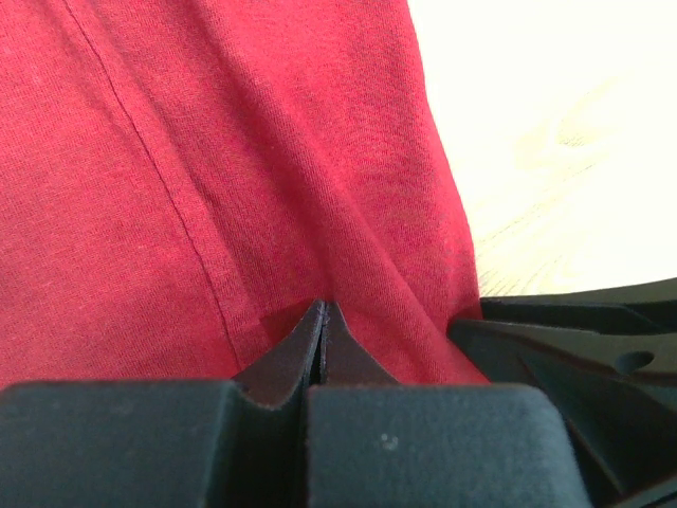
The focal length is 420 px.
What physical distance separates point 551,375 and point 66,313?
0.146 metres

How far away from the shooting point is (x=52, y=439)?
0.031 meters

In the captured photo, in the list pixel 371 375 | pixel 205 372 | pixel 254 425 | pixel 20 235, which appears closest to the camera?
pixel 254 425

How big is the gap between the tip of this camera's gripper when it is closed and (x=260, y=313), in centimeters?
2.5

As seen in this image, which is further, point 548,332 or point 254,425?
point 548,332

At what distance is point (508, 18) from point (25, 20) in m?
0.171

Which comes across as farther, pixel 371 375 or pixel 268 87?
pixel 268 87

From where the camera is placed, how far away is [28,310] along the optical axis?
0.107 metres

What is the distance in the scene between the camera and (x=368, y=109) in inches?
5.53

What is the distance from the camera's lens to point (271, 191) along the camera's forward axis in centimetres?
12.9

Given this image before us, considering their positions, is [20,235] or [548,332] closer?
[20,235]

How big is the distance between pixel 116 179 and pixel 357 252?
0.073m

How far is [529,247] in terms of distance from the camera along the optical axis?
0.203m

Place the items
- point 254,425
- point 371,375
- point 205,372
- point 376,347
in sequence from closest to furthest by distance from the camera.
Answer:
point 254,425 < point 371,375 < point 205,372 < point 376,347

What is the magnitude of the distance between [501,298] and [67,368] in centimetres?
15.7

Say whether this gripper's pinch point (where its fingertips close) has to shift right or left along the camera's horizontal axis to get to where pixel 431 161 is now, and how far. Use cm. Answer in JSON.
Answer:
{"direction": "right", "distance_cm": 3.9}

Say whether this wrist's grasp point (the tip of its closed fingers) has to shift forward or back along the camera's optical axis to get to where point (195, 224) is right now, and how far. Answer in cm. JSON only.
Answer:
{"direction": "back", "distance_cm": 2.9}

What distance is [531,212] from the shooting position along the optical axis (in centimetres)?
19.9

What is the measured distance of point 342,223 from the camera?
134mm

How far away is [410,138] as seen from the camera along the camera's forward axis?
147mm

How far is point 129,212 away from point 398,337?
9.7cm

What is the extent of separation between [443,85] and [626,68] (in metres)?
0.127

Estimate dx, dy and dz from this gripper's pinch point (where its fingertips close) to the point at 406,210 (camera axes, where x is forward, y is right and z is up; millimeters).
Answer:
(3, 30, 37)

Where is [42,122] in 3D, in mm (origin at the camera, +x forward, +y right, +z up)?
(102, -75, 34)

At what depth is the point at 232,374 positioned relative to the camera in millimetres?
133

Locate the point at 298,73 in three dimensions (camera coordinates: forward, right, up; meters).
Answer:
(0.129, -0.013, 0.058)

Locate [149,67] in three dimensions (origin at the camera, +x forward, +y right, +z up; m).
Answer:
(0.111, -0.052, 0.052)
